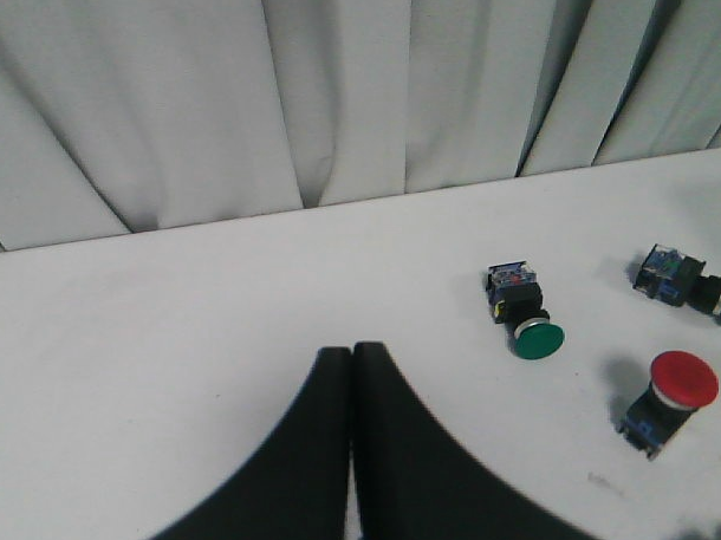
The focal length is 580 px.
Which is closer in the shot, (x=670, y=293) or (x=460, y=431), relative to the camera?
(x=460, y=431)

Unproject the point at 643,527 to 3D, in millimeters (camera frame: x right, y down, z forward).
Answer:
(181, 164, 380)

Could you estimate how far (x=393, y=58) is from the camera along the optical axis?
1.432 ft

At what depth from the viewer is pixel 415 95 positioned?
0.487 meters

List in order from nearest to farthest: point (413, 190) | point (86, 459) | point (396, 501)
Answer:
1. point (396, 501)
2. point (86, 459)
3. point (413, 190)

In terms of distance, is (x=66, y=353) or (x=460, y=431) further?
(x=66, y=353)

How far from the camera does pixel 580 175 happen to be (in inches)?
23.81

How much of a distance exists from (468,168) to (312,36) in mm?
211

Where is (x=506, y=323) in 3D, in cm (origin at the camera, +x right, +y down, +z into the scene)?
(11.8, 4.3, 46.9)

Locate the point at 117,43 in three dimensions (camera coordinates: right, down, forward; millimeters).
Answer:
(-169, -158, 401)

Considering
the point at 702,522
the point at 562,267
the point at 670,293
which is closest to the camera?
the point at 702,522

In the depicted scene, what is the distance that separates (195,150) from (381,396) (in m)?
0.428

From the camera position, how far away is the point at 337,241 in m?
0.546

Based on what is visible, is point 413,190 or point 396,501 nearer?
point 396,501

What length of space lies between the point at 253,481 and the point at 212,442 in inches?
15.05

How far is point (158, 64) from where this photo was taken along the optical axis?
41.5 centimetres

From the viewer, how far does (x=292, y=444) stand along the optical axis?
0.271 ft

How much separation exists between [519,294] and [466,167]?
6.50 inches

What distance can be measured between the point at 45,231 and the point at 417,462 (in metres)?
0.542

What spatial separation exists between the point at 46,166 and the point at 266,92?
189 mm

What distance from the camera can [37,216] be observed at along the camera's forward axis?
1.680ft

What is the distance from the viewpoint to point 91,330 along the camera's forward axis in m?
0.491

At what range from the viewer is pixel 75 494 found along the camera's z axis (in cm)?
40.6
